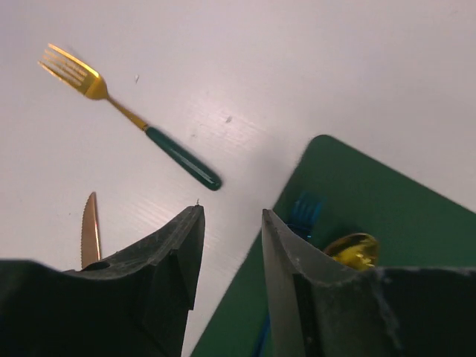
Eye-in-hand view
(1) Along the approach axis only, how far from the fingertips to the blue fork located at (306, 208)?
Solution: 0.060 m.
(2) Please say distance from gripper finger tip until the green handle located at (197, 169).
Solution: 0.117 m.
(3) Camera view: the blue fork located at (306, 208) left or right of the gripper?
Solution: Right.
